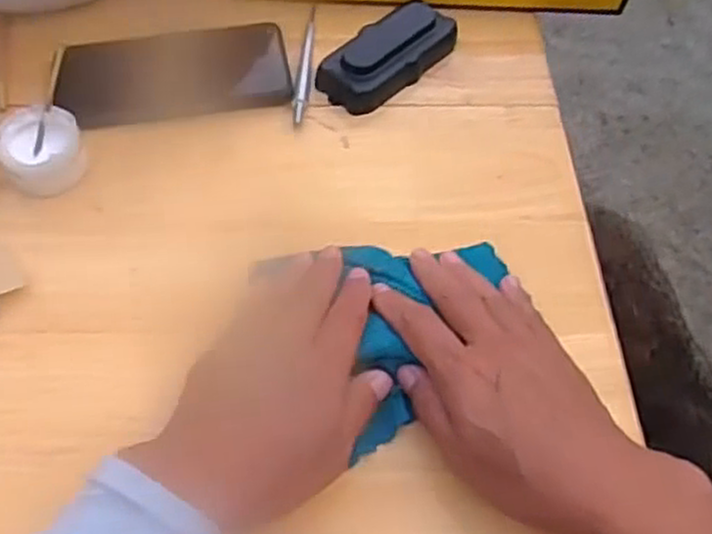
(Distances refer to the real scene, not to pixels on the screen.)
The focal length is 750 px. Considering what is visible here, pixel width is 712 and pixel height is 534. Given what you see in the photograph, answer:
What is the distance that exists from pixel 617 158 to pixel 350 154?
835 millimetres

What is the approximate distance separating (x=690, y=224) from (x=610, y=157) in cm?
15.9

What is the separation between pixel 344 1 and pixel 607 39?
939 mm

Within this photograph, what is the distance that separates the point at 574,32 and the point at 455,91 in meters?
0.924

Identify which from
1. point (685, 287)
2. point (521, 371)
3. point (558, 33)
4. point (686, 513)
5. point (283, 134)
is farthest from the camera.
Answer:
point (558, 33)

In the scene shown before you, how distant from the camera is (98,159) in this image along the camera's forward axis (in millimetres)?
466

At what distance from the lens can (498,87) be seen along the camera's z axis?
1.703 ft

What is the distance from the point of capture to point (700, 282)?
3.553ft

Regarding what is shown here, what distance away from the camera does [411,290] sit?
1.365 feet

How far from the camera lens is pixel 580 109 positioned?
1.239 metres

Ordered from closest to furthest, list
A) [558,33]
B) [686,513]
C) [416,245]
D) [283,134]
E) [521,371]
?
[686,513] → [521,371] → [416,245] → [283,134] → [558,33]

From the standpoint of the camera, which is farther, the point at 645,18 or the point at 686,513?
the point at 645,18

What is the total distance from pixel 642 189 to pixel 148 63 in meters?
0.874

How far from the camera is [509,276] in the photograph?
0.435m

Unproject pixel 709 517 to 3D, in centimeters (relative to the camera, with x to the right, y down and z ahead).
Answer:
(14.2, 10.0, 31.5)

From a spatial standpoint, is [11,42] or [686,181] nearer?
[11,42]

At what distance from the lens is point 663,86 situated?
1260 mm

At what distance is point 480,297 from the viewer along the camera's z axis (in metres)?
0.402

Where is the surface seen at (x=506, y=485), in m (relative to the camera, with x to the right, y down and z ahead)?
(0.067, 0.098, 0.347)

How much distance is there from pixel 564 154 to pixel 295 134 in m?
0.176

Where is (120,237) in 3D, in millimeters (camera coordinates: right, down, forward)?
(-142, -18, 441)

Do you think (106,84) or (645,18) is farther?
(645,18)

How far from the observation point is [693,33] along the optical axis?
1.313 meters
